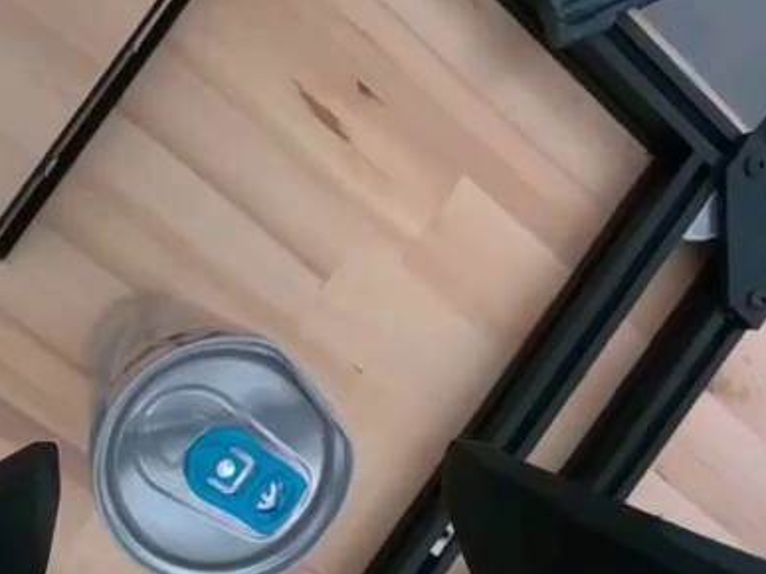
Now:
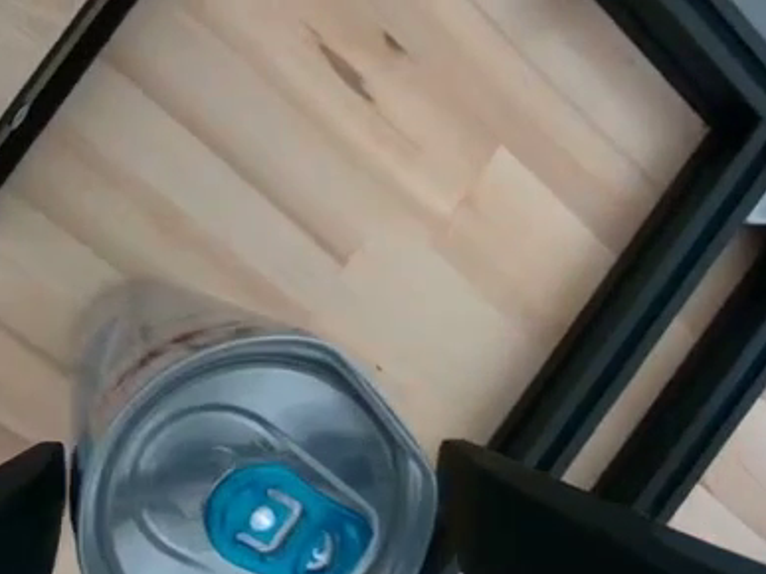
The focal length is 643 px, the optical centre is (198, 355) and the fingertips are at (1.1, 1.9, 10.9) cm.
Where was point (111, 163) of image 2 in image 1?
[125, 198]
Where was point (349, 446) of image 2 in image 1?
[290, 419]
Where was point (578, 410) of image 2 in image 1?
[537, 404]
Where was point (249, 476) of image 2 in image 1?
[216, 436]
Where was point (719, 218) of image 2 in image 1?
[658, 236]
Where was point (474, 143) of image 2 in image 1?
[439, 173]
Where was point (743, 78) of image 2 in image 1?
[675, 115]
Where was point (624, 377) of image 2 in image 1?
[576, 376]
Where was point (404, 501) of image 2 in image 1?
[332, 461]
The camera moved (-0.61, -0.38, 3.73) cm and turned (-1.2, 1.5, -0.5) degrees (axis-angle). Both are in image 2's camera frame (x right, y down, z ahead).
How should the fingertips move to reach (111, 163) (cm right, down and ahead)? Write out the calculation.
In image 1: (125, 198)
Lens distortion: small
Corrected for the turn = (125, 198) rotated by (1.2, -1.5, 0.5) degrees = (109, 182)
Parallax in y = 182 - 163 = 19 px
Pixels from centre = 182 - 355 = -173 px
Depth = (focal length * move down - pixels from centre * move ahead) / parallax = (643 * (-0.38) - (-173) * 3.73) / 19 = (-244.34 - (-645.29)) / 19 = 400.95 / 19 = 21.1 cm
Right of the camera = (x - centre x) * depth / focal length = (111 - 198) * 21.1 / 643 = -2.9 cm
Down from the camera = (y - centre y) * depth / focal length = (163 - 355) * 21.1 / 643 = -6.3 cm
From the fingertips = (right, down, depth) - fingertips = (-2.9, -6.3, 21.1) - (1.1, 1.9, 10.9) = (-4.0, -8.2, 10.2) cm
Between the fingers? no
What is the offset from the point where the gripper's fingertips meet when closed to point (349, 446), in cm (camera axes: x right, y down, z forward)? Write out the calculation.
In image 1: (290, 419)
Lens distortion: small
Corrected for the turn = (290, 419) rotated by (1.2, -1.5, 0.5) degrees = (272, 406)
Parallax in x = 272 - 349 = -77 px
Pixels from centre = 272 - 198 = 74 px
Depth = (focal length * move right - pixels from centre * move ahead) / parallax = (643 * (-0.61) - 74 * 3.73) / (-77) = (-392.23 - 276.02) / (-77) = -668.25 / (-77) = 8.7 cm
Right of the camera = (x - centre x) * depth / focal length = (349 - 198) * 8.7 / 643 = 2.0 cm
Down from the camera = (y - centre y) * depth / focal length = (446 - 355) * 8.7 / 643 = 1.2 cm
From the fingertips = (right, down, depth) - fingertips = (2.0, 1.2, 8.7) - (1.1, 1.9, 10.9) = (0.9, -0.7, -2.2) cm
Between the fingers? maybe
